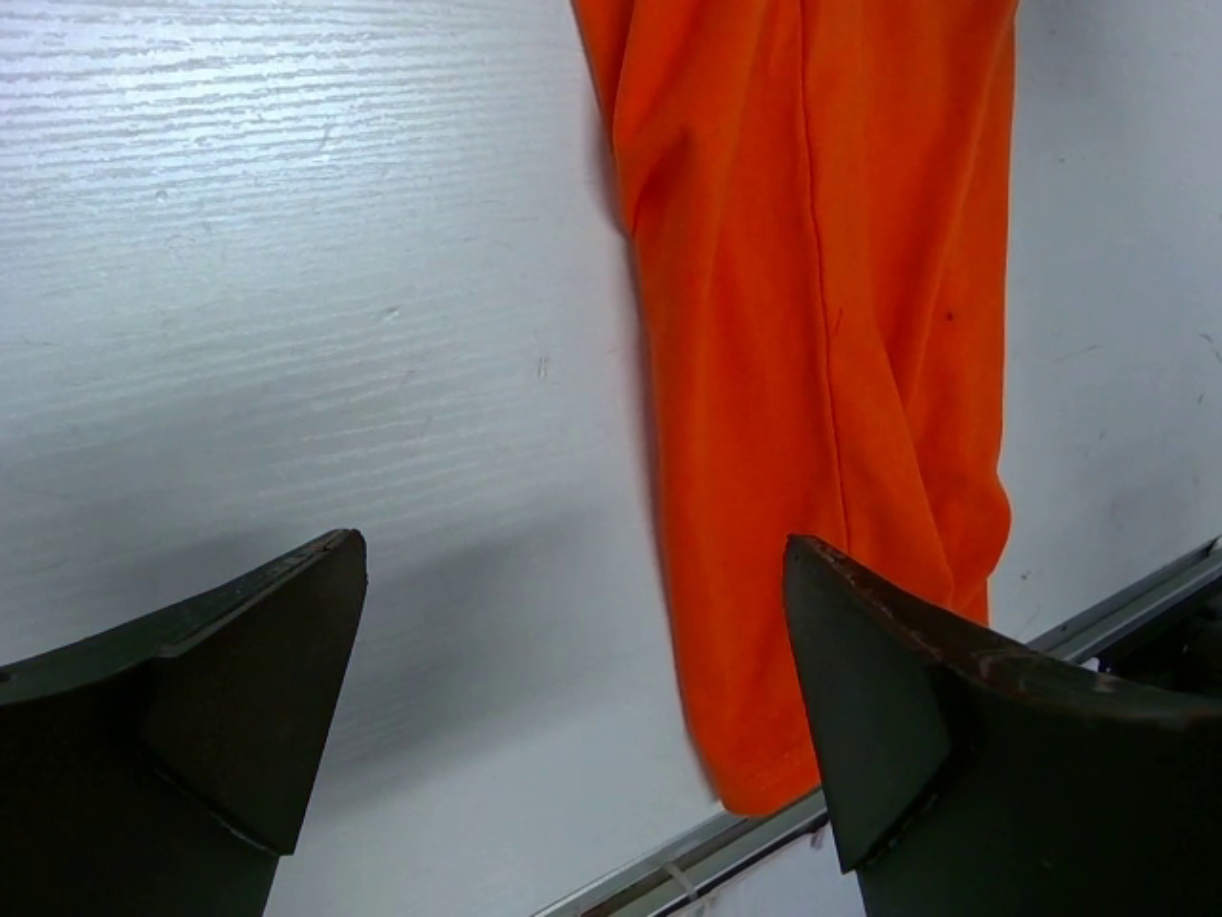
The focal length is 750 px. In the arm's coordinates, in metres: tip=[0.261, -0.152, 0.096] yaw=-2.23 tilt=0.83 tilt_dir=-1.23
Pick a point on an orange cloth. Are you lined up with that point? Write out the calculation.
Orange cloth: at (812, 148)
Where the gripper would land if it went straight down: (433, 468)
Gap right in the picture ≈ 0.131 m
Gap up in the picture ≈ 0.099 m
Picture right, in the arm's axes = (cos(yaw), sin(yaw)) = (cos(-2.23), sin(-2.23)) = (-0.612, -0.790)
Picture up, in the arm's axes = (-sin(yaw), cos(yaw)) = (0.790, -0.612)
Move = gap right · picture right + gap up · picture up = 0.131 · (-0.612, -0.790) + 0.099 · (0.790, -0.612) = (-0.002, -0.164) m
Target = tip + move = (0.261, -0.152) + (-0.002, -0.164) = (0.259, -0.316) m
Length of the move = √((-0.002)² + (-0.164)²) = 0.164 m
Lined up (within 0.02 m)? 0.164 ≥ 0.02, so no
